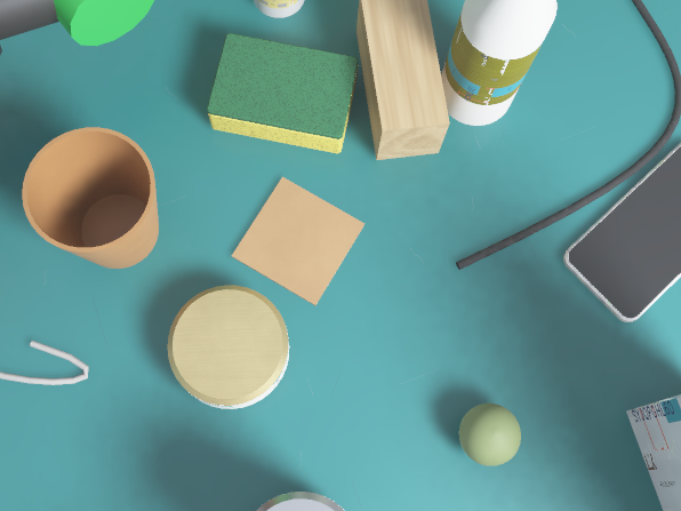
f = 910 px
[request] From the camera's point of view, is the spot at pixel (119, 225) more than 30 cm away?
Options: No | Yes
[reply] Yes
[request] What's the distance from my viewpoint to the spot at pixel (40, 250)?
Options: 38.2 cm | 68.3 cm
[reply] 68.3 cm
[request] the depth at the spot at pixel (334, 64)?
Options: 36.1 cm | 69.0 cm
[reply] 69.0 cm
